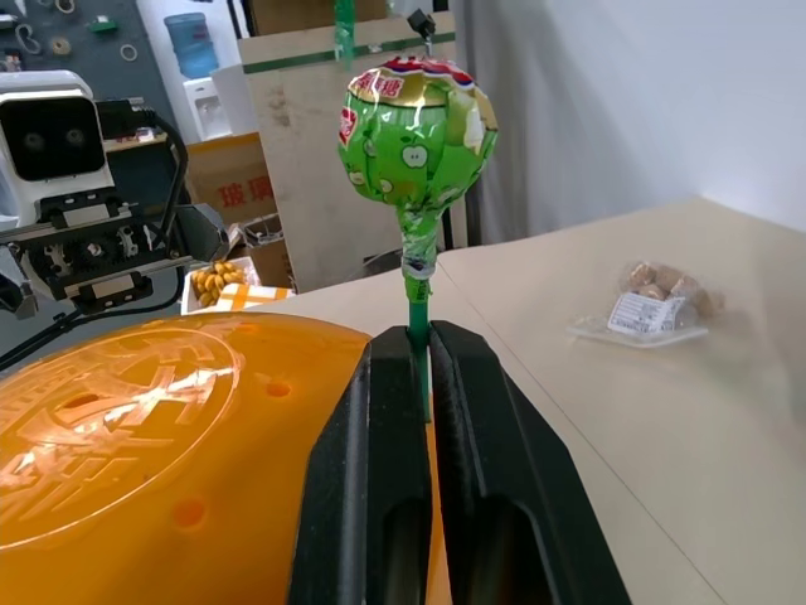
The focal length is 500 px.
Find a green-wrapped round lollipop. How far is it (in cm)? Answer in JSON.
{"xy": [418, 140], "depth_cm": 9.1}
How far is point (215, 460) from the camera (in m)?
0.096
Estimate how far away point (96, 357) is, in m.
0.139
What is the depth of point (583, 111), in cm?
87.2
